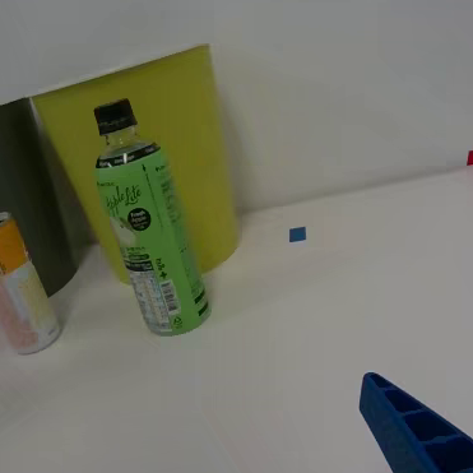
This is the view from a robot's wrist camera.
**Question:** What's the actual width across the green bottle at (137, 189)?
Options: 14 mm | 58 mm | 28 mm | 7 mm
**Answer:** 58 mm

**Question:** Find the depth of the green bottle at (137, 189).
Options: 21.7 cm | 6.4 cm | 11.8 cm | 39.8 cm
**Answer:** 39.8 cm

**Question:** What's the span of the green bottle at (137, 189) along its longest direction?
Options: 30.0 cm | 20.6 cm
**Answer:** 20.6 cm

